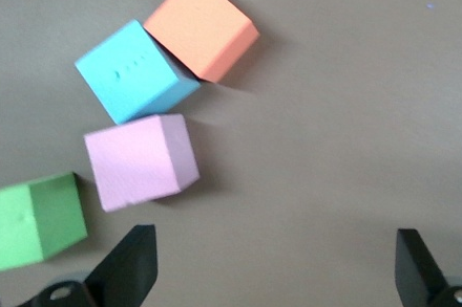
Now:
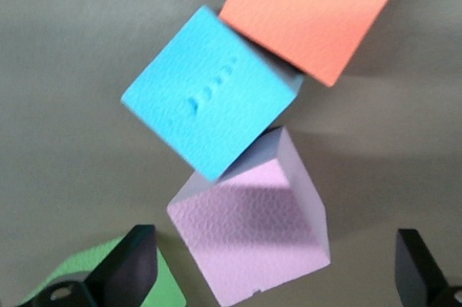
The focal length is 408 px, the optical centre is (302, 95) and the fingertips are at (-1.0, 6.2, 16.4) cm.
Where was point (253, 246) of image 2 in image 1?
[133, 172]
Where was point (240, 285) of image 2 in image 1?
[118, 195]
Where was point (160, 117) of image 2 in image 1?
[95, 79]
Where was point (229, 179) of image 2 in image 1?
[128, 125]
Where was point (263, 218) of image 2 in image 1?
[143, 153]
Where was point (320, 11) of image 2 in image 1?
[201, 33]
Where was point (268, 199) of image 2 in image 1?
[149, 141]
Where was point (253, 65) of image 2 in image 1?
[158, 58]
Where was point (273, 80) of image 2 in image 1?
[168, 68]
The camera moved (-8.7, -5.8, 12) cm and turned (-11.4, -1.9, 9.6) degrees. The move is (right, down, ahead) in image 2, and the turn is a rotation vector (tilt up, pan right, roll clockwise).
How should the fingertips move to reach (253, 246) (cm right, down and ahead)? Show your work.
In image 1: (133, 172)
Lens distortion: small
Without the rotation = (133, 172) rotated by (11.4, 1.9, -9.6) degrees = (160, 115)
Parallax in y = 115 - 246 = -131 px
Pixels from centre = 115 - 95 = 20 px
Depth = (focal length × move down - pixels from centre × move ahead) / parallax = (408 × (-5.8) - 20 × 12) / (-131) = (-2366.4 - 240) / (-131) = -2606.4 / (-131) = 19.9 cm
Right of the camera = (x - centre x) × depth / focal length = (253 - 302) × 19.9 / 408 = -2.4 cm
Down from the camera = (y - centre y) × depth / focal length = (246 - 95) × 19.9 / 408 = 7.4 cm
Offset = (right, down, depth) - fingertips = (-2.4, 7.4, 19.9) - (-1.0, 6.2, 16.4) = (-1.4, 1.2, 3.5) cm
Between the fingers? no
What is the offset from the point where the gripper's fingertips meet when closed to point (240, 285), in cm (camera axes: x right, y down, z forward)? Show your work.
In image 1: (118, 195)
Lens distortion: small
Without the rotation = (118, 195) rotated by (11.4, 1.9, -9.6) degrees = (152, 138)
Parallax in y = 138 - 285 = -147 px
Pixels from centre = 138 - 95 = 43 px
Depth = (focal length × move down - pixels from centre × move ahead) / parallax = (408 × (-5.8) - 43 × 12) / (-147) = (-2366.4 - 516) / (-147) = -2882.4 / (-147) = 19.6 cm
Right of the camera = (x - centre x) × depth / focal length = (240 - 302) × 19.6 / 408 = -3.0 cm
Down from the camera = (y - centre y) × depth / focal length = (285 - 95) × 19.6 / 408 = 9.1 cm
Offset = (right, down, depth) - fingertips = (-3.0, 9.1, 19.6) - (-1.0, 6.2, 16.4) = (-2.0, 2.9, 3.2) cm
Between the fingers? no
